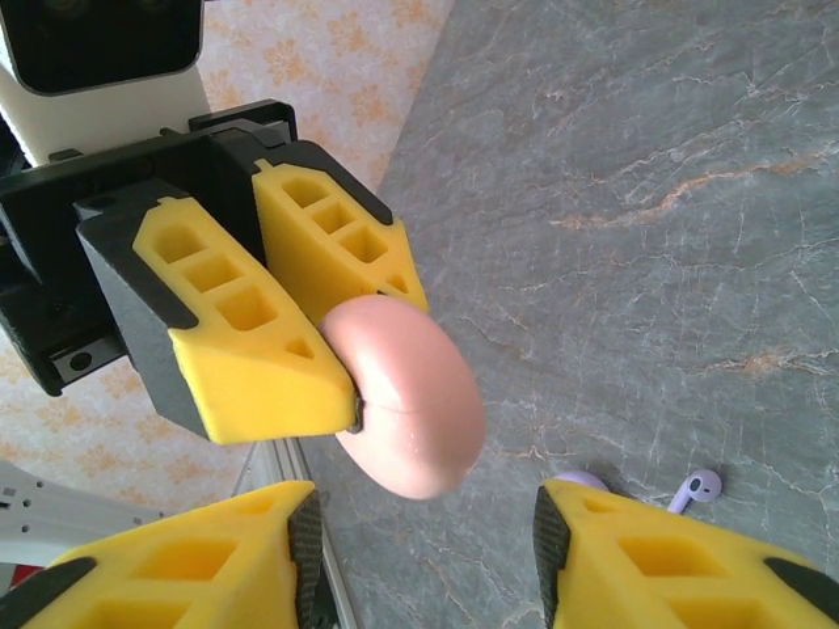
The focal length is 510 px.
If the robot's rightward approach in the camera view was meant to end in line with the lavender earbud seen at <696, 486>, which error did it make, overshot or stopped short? stopped short
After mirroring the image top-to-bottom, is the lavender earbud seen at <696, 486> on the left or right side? right
